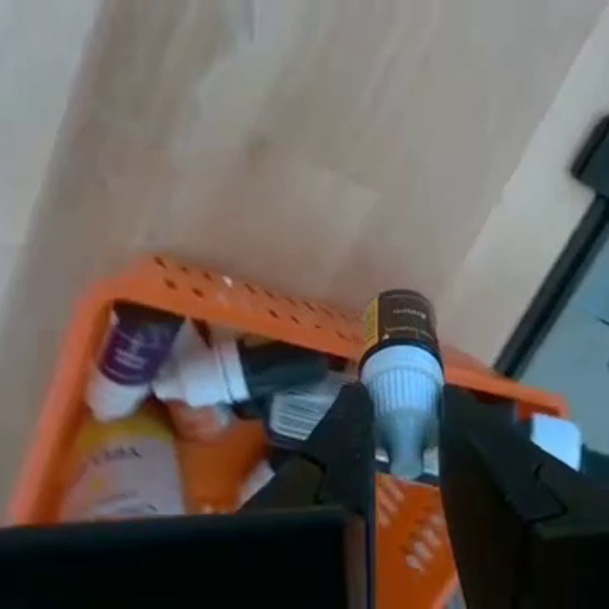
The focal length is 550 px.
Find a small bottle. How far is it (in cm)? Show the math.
Location: (132, 357)
Edges: (101, 355), (155, 373)
Apparent size = sqrt((155 - 101)^2 + (373 - 355)^2) = 57 px
True size: about 1.3 cm
Distance = focal length * true size / apparent size = 550 * 1.3 / 57 = 12.5 cm
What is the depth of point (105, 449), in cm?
14.8
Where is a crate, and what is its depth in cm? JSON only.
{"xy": [166, 285], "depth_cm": 12.7}
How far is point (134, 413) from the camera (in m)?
0.153
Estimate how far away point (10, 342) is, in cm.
16.3
